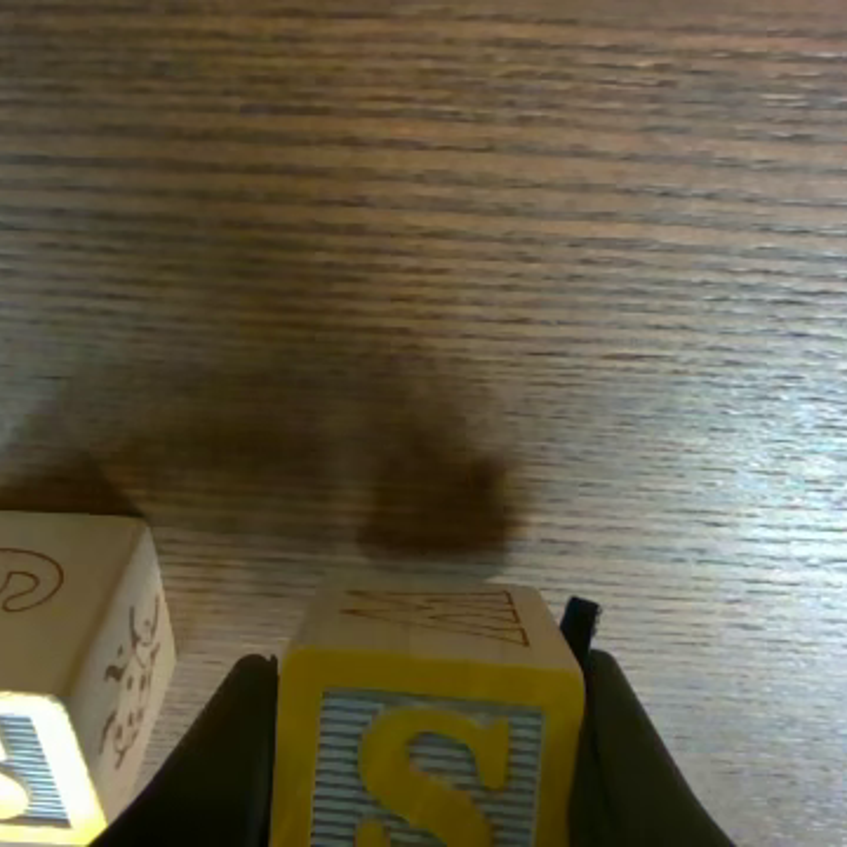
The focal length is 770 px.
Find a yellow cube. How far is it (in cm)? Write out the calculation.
Pixel: (429, 716)
Opposite edges: (278, 712), (582, 712)
Size in the image = 582 − 278 = 304 px
Actual size ≈ 2.9 cm
Depth = focal length × actual size / size in the image = 770 × 2.9 / 304 = 7.3 cm
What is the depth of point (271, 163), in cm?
8.1
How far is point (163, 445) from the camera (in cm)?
10.1
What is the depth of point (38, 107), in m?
0.079
